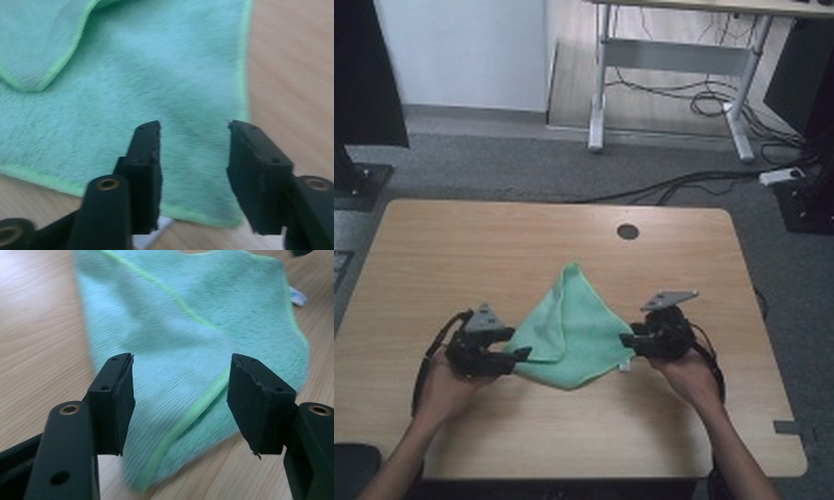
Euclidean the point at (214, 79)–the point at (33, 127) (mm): 127
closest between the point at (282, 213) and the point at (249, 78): point at (282, 213)
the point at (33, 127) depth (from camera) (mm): 174
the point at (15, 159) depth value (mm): 164
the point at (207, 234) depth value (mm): 134
